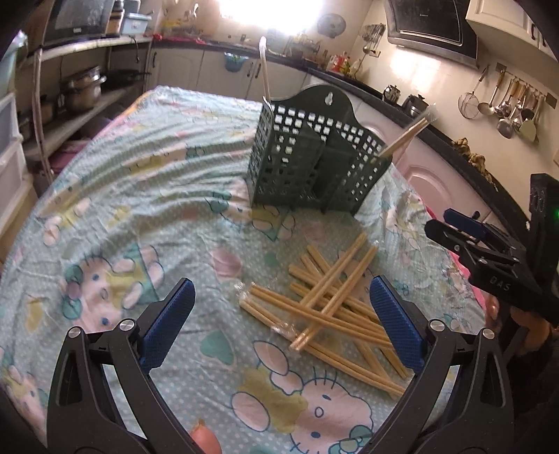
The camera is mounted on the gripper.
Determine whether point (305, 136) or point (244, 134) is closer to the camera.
point (305, 136)
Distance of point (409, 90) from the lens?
111.6 cm
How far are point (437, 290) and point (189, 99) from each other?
72.4 cm
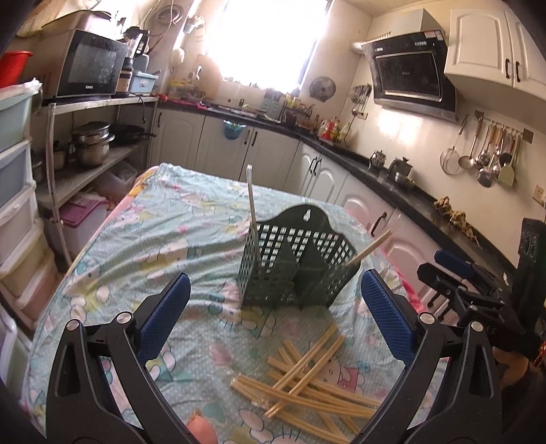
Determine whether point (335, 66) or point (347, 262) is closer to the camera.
point (347, 262)
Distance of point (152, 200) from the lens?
47.9 cm
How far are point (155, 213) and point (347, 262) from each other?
41.6 cm
